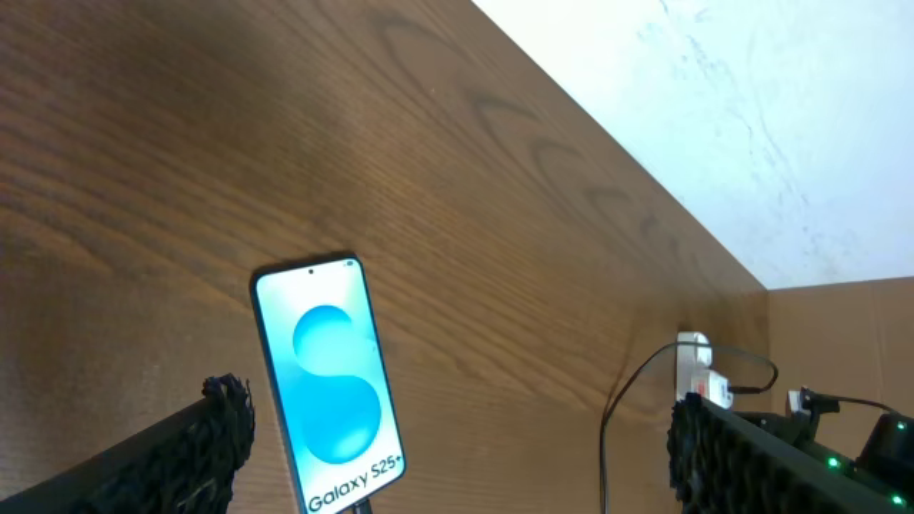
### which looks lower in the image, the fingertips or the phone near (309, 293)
The fingertips.

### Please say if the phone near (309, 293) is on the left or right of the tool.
left

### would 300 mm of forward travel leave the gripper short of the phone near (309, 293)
Nope.

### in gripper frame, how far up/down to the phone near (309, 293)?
Down: 78 mm.

